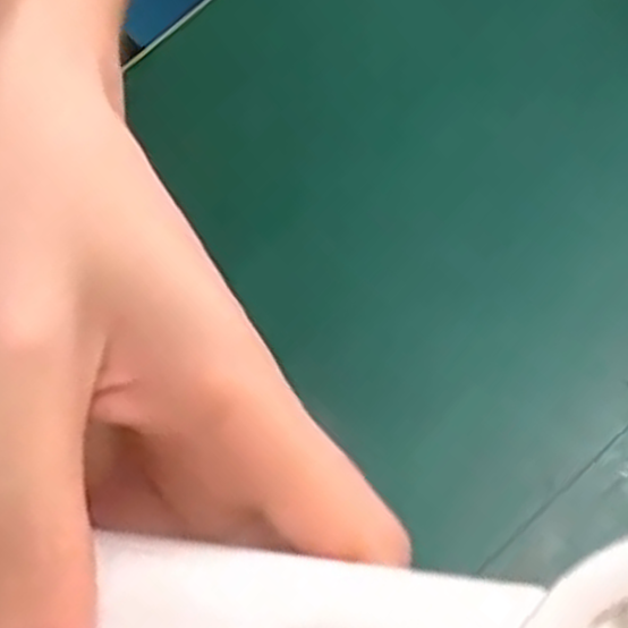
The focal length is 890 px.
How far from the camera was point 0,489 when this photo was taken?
0.495 ft

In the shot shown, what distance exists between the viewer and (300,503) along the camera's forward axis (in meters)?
0.170

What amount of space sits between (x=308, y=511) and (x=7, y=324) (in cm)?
6.3

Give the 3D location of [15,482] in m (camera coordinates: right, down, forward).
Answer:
(-0.047, 0.026, 0.150)

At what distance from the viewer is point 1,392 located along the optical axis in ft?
0.497

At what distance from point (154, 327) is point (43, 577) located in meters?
0.043

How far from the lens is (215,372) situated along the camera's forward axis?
0.164 metres

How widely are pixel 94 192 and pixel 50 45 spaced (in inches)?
1.63

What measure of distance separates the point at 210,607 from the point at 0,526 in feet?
0.122

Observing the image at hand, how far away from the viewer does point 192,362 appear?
16.3 cm

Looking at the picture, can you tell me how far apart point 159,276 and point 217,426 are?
29mm

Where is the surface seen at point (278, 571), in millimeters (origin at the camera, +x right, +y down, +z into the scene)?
(-6, 45, 162)

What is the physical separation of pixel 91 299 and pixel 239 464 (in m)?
0.039

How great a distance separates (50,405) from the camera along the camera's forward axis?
155 millimetres

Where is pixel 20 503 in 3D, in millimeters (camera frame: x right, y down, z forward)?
(-45, 29, 150)

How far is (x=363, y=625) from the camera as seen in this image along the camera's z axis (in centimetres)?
15.2

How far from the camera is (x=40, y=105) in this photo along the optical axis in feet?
0.596

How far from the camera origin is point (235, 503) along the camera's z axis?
17.5 centimetres
